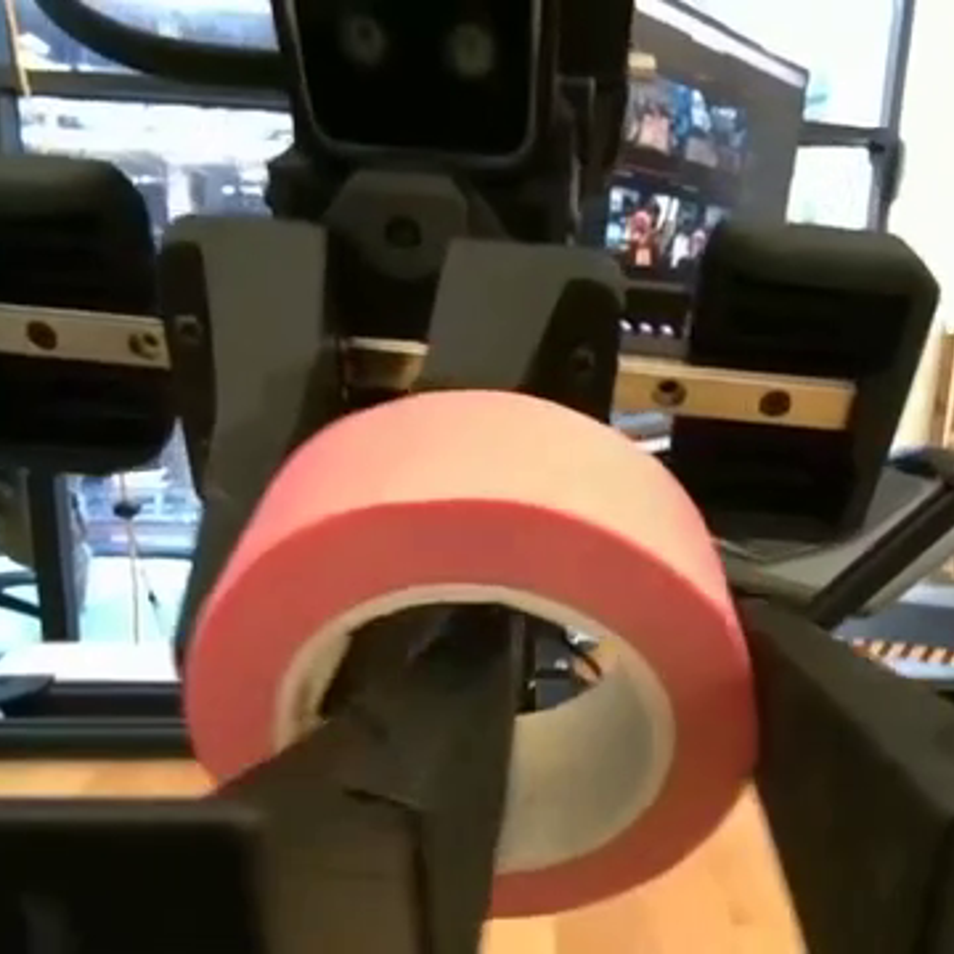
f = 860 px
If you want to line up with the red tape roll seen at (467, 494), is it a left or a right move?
Left.
